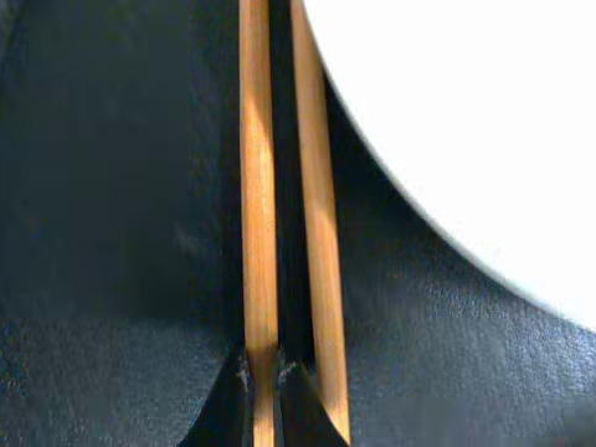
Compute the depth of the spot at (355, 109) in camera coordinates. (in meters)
0.079 meters.

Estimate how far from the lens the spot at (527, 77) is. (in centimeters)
9.6 centimeters.

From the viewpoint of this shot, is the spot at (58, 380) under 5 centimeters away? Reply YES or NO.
NO.

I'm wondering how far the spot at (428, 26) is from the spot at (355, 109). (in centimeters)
3.1 centimeters.

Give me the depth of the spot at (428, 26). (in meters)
0.092 meters.

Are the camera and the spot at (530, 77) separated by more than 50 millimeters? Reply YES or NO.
YES.

